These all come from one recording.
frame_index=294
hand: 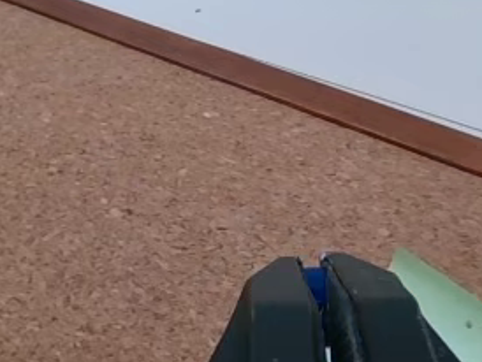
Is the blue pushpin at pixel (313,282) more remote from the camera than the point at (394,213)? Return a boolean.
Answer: false
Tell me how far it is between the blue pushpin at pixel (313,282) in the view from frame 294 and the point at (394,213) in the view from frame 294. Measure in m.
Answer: 0.117 metres or so.
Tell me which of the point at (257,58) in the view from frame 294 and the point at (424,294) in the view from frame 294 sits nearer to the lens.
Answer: That would be the point at (424,294) in the view from frame 294.
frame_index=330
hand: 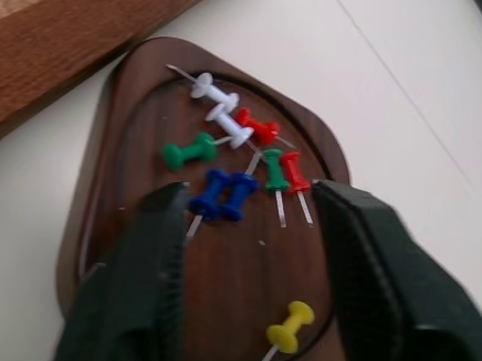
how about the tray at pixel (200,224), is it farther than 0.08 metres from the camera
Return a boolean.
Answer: true
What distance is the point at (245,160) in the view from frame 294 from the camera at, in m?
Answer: The point at (245,160) in the view from frame 294 sits about 0.220 metres away.
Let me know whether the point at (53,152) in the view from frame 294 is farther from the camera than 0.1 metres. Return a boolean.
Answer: true
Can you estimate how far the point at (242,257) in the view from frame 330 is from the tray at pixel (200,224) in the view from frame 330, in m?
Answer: Roughly 0.017 metres.
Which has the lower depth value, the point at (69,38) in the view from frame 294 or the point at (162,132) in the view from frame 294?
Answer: The point at (162,132) in the view from frame 294 is nearer the lens.
